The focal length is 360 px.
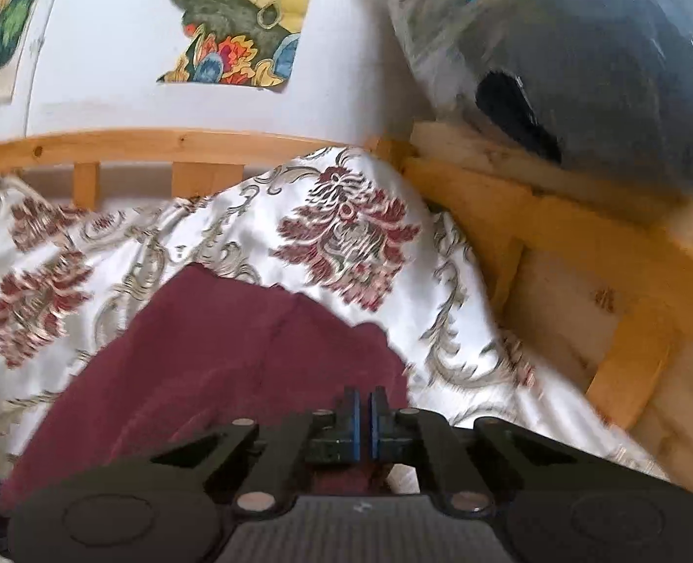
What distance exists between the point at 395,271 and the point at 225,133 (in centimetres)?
35.7

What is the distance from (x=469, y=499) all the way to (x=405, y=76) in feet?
2.300

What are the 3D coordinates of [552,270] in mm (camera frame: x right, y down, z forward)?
(188, -13, 296)

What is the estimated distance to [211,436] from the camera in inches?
3.05

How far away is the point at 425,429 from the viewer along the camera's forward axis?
3.27 inches

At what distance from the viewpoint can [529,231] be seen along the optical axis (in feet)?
0.987

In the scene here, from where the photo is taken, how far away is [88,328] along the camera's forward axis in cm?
28.5

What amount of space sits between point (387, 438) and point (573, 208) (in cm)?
25.8

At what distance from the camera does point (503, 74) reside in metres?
0.231

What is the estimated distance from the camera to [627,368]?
0.193 m

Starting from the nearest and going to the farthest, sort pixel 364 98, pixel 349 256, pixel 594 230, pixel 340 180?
1. pixel 594 230
2. pixel 349 256
3. pixel 340 180
4. pixel 364 98

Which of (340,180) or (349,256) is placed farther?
(340,180)

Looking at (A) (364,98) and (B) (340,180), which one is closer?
(B) (340,180)

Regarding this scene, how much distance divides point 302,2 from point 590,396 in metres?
0.704

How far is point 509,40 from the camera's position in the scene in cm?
21.5

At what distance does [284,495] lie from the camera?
5.6 centimetres

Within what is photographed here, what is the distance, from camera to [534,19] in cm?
18.8

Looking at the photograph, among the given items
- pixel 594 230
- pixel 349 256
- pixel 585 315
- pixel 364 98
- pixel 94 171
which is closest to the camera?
pixel 594 230

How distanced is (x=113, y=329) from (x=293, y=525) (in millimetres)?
320

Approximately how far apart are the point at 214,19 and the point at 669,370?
2.490 feet

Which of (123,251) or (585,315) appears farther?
(123,251)

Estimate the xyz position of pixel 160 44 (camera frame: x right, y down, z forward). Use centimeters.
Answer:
(-32.8, -42.1, 47.7)

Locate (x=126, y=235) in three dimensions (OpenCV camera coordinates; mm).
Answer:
(-303, -68, 435)
